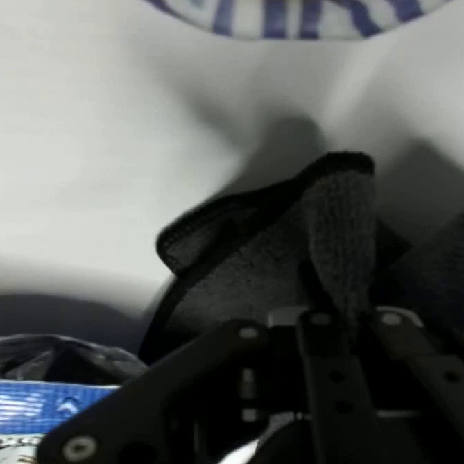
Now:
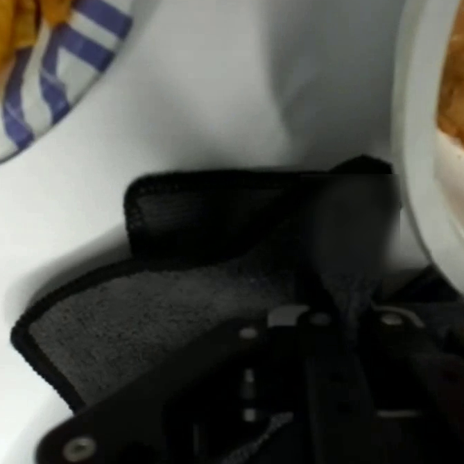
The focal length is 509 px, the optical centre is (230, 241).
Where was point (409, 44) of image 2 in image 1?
out of view
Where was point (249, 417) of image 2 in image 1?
on the gripper
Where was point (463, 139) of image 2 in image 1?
out of view
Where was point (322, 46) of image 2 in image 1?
out of view
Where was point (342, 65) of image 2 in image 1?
out of view
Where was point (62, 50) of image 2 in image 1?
out of view
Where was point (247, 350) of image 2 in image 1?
on the gripper
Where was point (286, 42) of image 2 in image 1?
out of view
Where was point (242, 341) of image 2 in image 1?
on the gripper
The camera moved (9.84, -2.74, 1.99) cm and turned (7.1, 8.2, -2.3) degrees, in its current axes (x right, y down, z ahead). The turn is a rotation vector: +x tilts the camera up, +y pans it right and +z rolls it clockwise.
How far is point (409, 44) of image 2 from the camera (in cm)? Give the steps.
In image 1: out of view, so can't triangulate
Depth ≈ 10.0 cm
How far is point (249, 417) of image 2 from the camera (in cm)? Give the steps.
In image 1: it moves with the camera, so can't triangulate
Depth ≈ 12.3 cm
